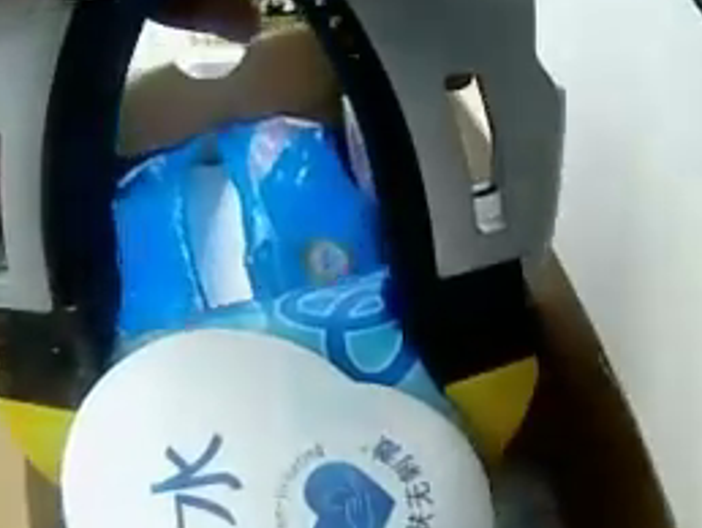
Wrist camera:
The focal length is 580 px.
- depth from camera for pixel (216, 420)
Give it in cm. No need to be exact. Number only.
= 9
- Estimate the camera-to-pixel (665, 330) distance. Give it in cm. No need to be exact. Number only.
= 24
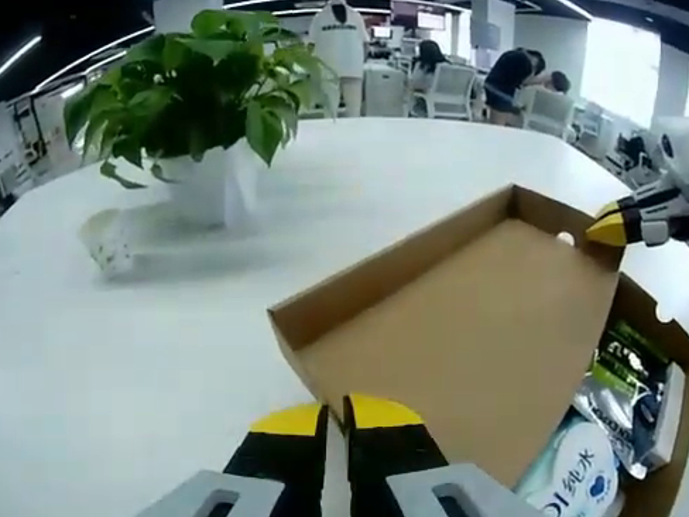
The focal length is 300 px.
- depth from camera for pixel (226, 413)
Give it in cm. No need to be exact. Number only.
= 21
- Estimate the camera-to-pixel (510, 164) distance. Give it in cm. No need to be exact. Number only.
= 62
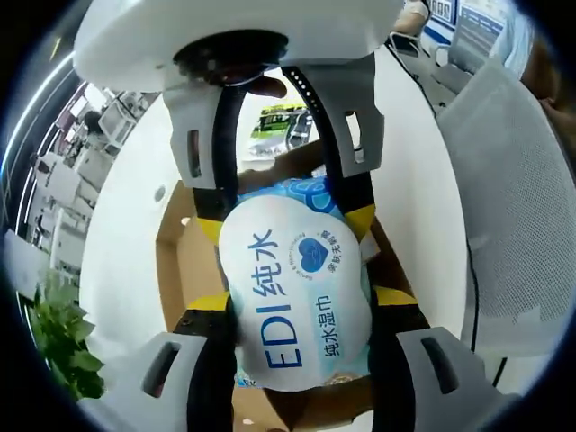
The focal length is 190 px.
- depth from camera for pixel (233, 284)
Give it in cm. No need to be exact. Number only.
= 9
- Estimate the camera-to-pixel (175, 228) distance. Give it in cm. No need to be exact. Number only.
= 25
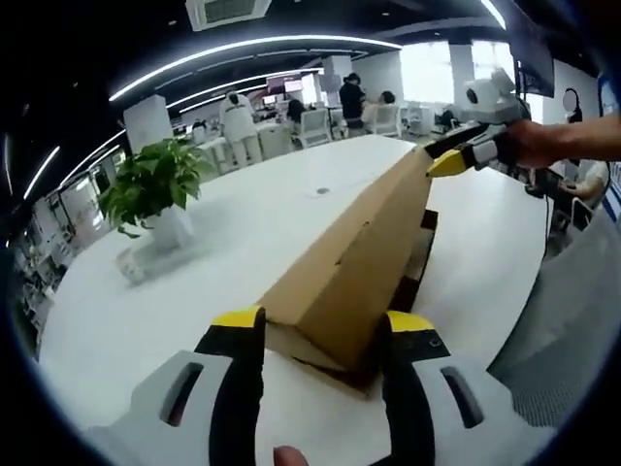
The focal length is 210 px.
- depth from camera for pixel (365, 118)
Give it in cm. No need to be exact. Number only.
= 288
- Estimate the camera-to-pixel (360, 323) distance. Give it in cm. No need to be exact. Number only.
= 10
